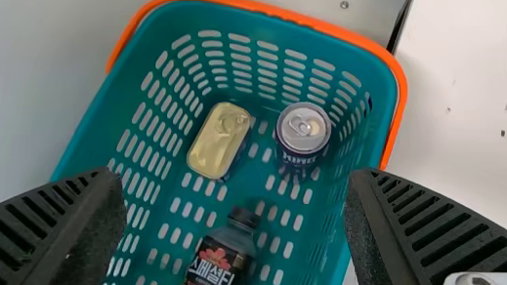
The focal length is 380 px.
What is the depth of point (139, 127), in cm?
41.7
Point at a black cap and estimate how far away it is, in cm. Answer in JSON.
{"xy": [239, 215], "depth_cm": 45.7}
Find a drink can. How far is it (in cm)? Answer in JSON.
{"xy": [303, 125], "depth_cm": 38.3}
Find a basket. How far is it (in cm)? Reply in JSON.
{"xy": [194, 51], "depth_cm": 45.6}
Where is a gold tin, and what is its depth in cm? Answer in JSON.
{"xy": [212, 154], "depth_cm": 48.4}
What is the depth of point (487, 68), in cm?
40.7
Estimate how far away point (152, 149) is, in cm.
45.6
